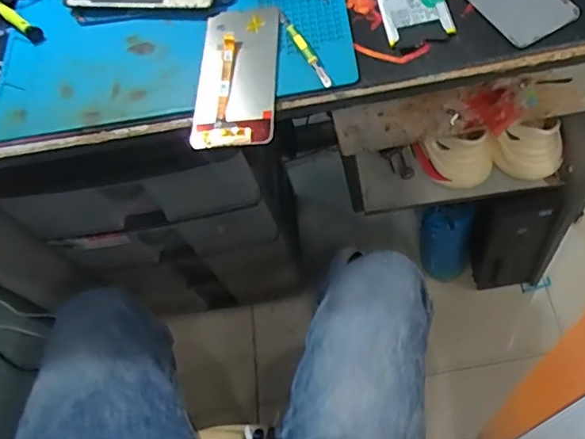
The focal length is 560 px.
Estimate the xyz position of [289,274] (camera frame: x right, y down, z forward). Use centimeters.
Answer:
(-0.3, 10.9, 111.5)

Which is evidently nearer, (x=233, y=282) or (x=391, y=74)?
(x=391, y=74)

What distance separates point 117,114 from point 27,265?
1.376 ft

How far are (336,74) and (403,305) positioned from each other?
0.236 metres

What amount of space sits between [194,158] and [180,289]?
419 millimetres

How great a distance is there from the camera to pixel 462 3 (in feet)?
1.680

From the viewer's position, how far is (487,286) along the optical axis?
1067mm

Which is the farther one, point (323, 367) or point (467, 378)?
point (467, 378)

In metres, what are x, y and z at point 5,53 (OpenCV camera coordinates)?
(-0.276, -0.162, 0.577)

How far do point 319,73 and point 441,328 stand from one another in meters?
0.709

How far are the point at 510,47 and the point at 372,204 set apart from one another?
1.149ft

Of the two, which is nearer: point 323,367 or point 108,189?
point 323,367

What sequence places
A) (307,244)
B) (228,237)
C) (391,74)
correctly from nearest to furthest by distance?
(391,74)
(228,237)
(307,244)

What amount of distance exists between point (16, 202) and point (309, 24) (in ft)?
1.492

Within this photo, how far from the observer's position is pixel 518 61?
47.3 centimetres

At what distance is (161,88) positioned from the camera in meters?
0.522

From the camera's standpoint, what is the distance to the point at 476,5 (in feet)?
1.666

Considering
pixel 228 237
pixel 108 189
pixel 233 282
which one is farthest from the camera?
pixel 233 282

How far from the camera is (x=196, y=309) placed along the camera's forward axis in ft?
3.853

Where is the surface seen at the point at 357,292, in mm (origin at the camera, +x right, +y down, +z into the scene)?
(67, 74, 561)

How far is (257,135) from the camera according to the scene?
0.481 metres

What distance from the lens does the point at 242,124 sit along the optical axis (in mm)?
488

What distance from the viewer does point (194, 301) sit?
1151 millimetres
